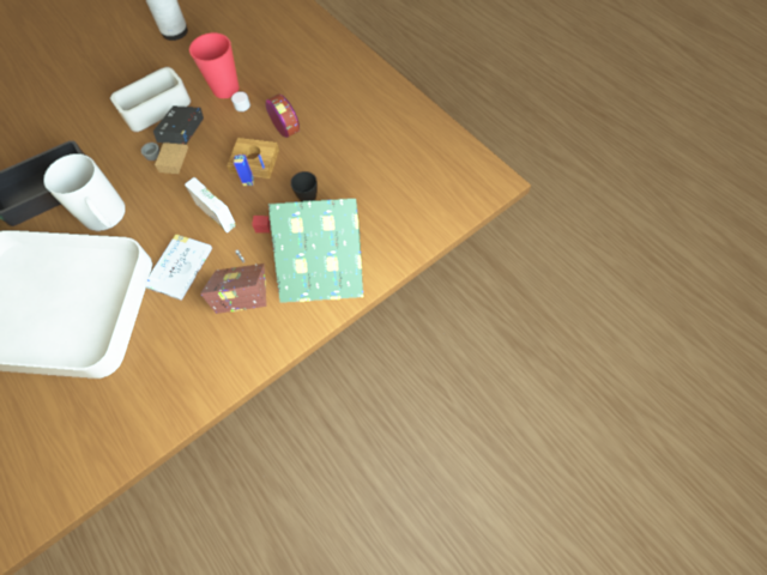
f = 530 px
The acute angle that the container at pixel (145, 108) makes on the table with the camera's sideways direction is 38°.
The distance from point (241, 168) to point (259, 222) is 0.119 m.
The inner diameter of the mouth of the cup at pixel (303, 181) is 0.048 m.
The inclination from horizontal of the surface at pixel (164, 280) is 0°.
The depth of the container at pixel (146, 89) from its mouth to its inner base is 0.046 m.
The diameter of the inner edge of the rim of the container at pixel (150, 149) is 0.028 m.
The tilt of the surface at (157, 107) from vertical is 1°.
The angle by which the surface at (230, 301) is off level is 90°.
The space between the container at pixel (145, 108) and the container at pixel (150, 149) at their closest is 0.062 m.
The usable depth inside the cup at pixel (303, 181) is 0.046 m.
